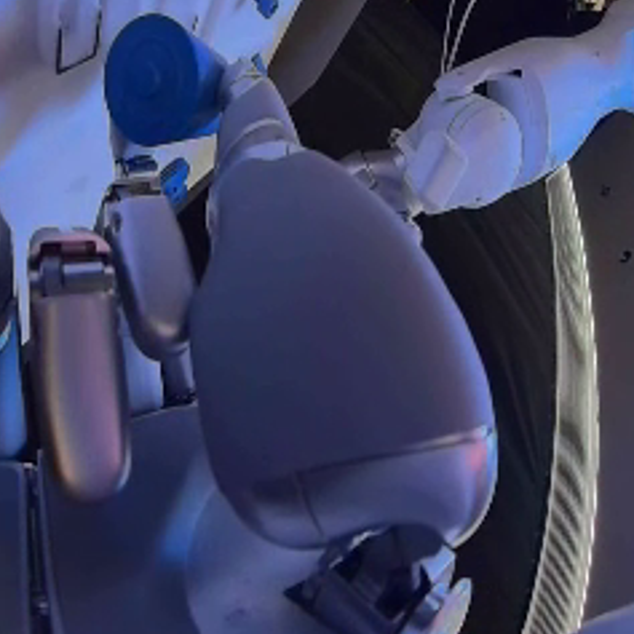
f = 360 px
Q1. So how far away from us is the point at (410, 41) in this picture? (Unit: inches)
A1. 67.5

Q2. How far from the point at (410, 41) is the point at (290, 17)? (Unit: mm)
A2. 1788

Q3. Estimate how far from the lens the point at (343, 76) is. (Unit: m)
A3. 1.335

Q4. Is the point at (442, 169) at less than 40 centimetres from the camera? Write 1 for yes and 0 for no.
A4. 1

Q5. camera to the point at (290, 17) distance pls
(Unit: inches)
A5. 11.7

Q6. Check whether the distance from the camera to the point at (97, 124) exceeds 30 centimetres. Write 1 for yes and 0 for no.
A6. 0

